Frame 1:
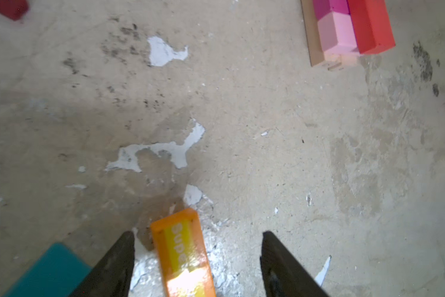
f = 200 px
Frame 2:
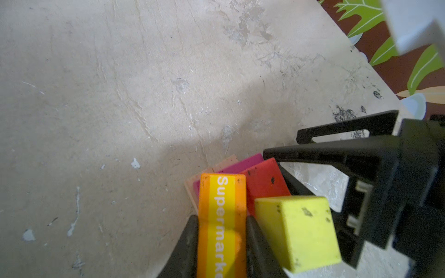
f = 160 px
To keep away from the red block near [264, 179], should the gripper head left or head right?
left
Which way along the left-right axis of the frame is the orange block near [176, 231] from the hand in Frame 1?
left
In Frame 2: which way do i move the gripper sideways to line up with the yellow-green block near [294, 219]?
right
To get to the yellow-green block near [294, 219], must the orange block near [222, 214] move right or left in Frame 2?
right
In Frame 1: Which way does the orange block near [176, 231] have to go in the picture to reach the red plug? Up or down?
up
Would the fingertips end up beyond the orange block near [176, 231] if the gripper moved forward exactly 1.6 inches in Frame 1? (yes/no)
yes
